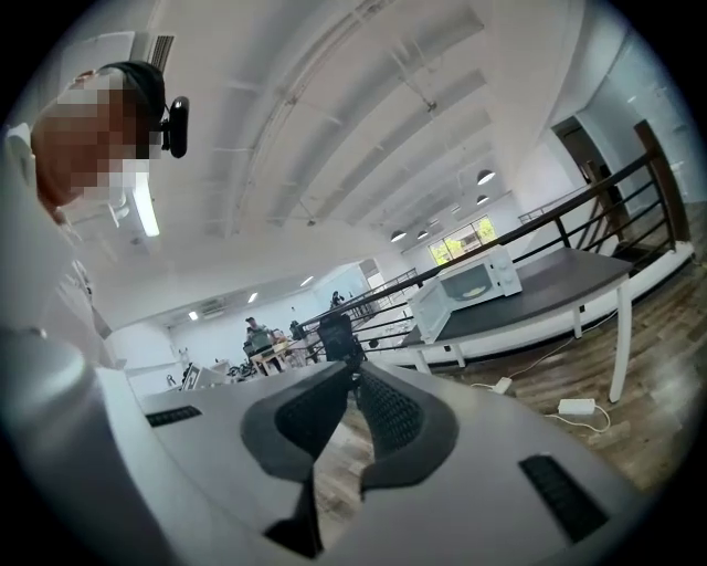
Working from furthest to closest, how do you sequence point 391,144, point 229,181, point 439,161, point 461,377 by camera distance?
point 439,161, point 391,144, point 229,181, point 461,377

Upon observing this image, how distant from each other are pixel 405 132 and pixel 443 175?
8.446 feet

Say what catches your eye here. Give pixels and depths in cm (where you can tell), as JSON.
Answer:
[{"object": "white microwave", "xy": [477, 286], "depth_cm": 96.5}, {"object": "dark-topped table", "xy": [552, 291]}]

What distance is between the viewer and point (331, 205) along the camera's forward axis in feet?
15.19

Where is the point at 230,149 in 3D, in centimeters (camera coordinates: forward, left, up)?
(160.3, 162.7, 177.3)

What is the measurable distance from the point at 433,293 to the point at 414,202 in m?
6.33

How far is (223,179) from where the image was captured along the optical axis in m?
2.02

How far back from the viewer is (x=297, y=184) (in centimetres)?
320.9

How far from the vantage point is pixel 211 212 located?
246.7 cm

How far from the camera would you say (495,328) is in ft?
1.94

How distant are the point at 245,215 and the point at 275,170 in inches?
41.90

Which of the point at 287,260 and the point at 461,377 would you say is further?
the point at 287,260

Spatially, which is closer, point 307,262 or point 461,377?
point 461,377

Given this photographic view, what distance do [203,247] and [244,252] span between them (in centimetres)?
89.4

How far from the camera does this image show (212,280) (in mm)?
2771

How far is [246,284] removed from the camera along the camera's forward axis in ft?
10.60

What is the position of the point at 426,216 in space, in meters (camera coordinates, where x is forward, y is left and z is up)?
(6.754, -3.336, 2.890)

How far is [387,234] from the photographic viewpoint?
23.548 feet
